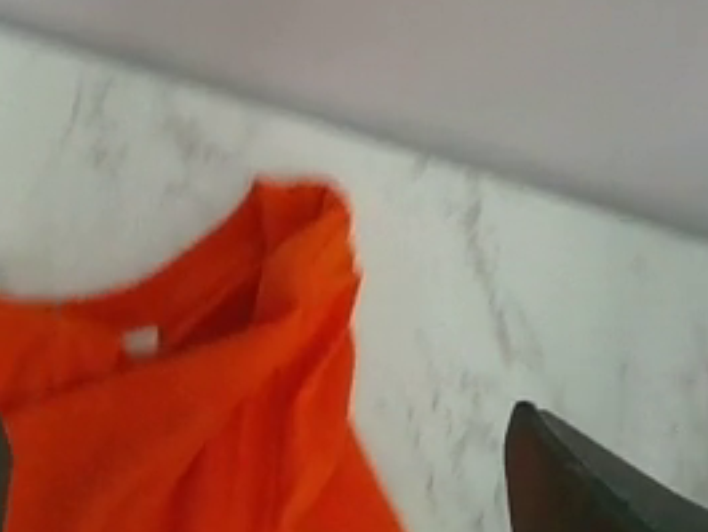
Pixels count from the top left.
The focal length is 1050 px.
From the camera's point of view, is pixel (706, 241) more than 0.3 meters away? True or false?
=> True.
